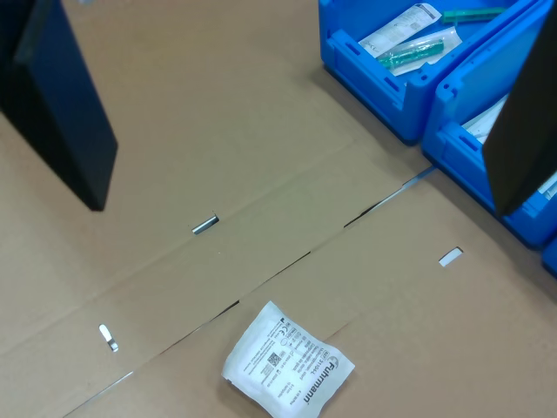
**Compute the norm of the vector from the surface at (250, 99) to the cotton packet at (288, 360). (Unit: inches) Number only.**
11.8

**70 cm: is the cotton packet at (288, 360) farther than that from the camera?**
no

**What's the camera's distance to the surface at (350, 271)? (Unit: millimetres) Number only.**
490

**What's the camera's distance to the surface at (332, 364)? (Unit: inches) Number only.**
16.4

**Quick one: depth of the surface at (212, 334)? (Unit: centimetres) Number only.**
45.2

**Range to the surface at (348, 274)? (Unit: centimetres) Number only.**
48.8

